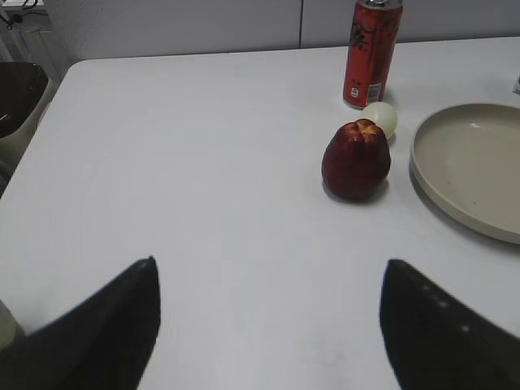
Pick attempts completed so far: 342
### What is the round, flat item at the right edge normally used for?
Serving or holding food.

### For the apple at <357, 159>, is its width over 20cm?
No

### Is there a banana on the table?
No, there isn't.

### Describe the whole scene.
A white tabletop holds a dark red, fruit-like object, a small pale rounded item behind it, a red cylinder at the back and a greyish-beige plate at the right edge. Much of the table is empty, and two dark, blurry gripper fingers reach in from the bottom. Parts of other objects show at the left edge.

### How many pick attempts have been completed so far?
So far, 342 pick attempts have been completed.

